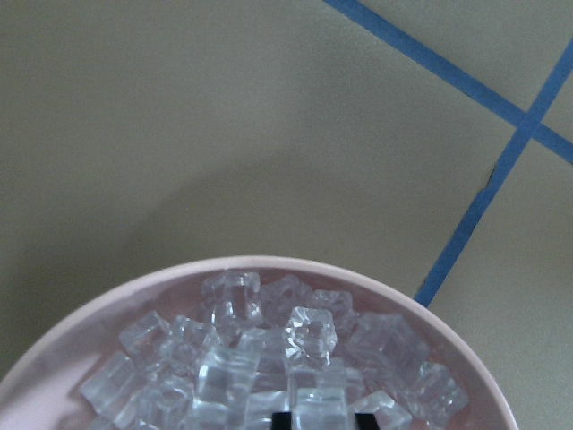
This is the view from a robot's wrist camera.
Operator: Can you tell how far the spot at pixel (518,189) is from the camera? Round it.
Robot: 0.24 m
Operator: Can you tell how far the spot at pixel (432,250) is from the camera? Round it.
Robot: 0.24 m
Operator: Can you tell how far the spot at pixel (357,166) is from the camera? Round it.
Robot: 0.23 m
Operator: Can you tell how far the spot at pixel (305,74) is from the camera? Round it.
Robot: 0.23 m
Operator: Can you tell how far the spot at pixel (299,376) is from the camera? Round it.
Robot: 0.17 m
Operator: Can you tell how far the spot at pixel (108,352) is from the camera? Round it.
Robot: 0.19 m
